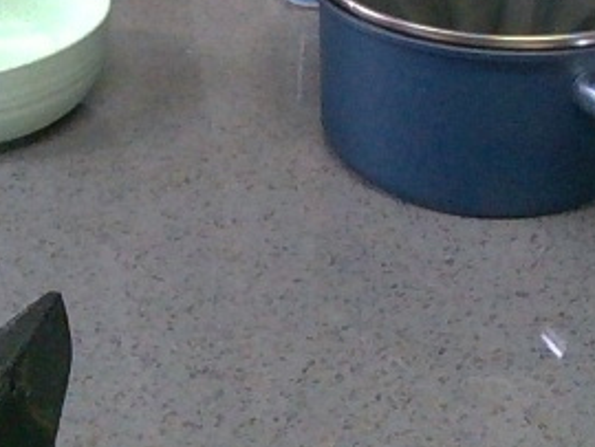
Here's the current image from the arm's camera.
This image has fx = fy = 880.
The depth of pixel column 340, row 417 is 0.304 m.
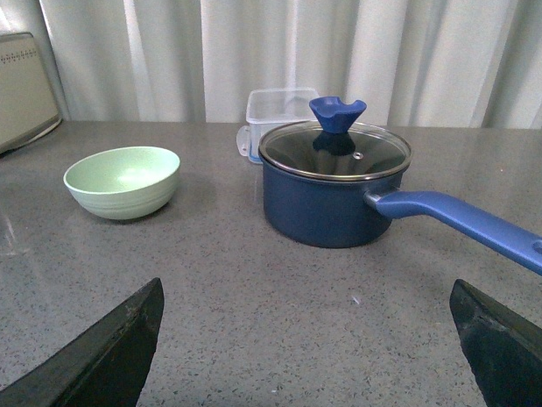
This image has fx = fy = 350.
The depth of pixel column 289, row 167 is 0.354 m.
